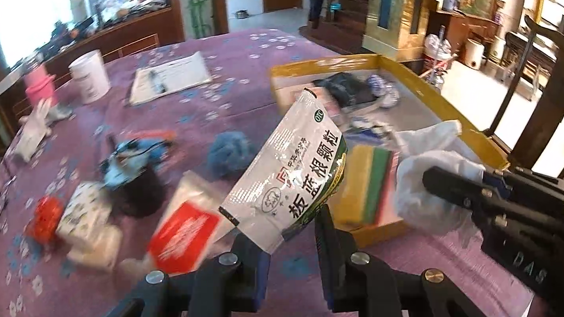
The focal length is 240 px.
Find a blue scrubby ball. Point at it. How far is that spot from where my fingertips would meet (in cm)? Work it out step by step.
Where the fingertips would meet: pixel (294, 211), depth ≈ 13.1 cm
Blue scrubby ball: pixel (230, 155), depth ≈ 24.8 cm
Ahead = object depth - fingertip depth = 24.8 - 13.1 = 11.7 cm
Right of the fingertips ≈ -6.7 cm
Down from the fingertips ≈ -2.8 cm
Total distance = √(ahead² + right² + down²) = √(11.7² + (-6.7)² + (-2.8)²) = 13.8 cm
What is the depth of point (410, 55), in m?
2.05
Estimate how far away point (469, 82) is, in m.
2.29
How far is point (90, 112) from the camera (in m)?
0.39
